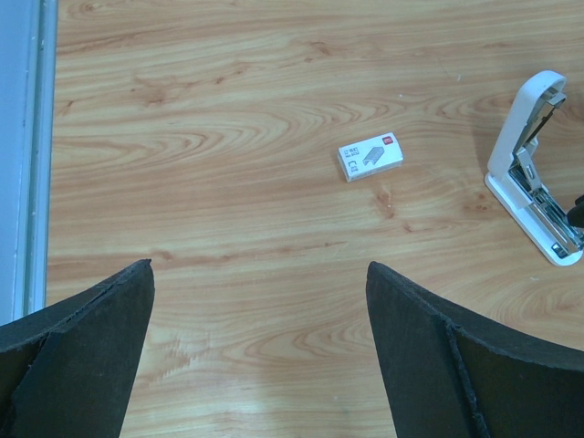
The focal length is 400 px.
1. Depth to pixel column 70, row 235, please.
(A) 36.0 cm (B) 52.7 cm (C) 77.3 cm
A
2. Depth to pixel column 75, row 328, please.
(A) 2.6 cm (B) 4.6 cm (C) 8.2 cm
C
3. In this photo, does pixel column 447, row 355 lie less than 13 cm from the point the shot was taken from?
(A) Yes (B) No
A
